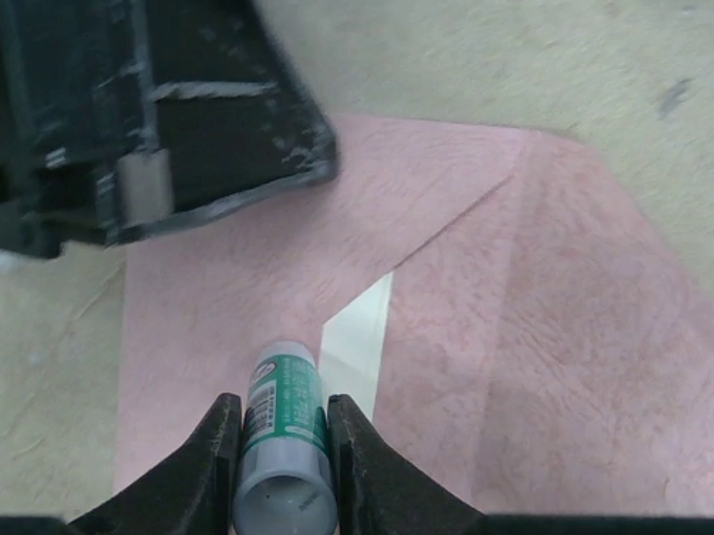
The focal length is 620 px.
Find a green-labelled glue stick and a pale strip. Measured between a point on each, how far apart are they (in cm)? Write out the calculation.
Green-labelled glue stick: at (286, 419), depth: about 12.8 cm
Pale strip: at (356, 330), depth: about 18.2 cm
Offset in the image plane: about 2.8 cm
Depth offset = 18.2 - 12.8 = 5.4 cm
Straight-line distance = sqrt(offset in the image plane^2 + depth offset^2) = sqrt(2.8^2 + 5.4^2) = 6.1 cm
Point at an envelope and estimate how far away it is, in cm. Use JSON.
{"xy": [589, 376], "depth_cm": 17.9}
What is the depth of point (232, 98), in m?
0.132
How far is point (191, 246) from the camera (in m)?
0.181
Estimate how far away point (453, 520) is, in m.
0.086
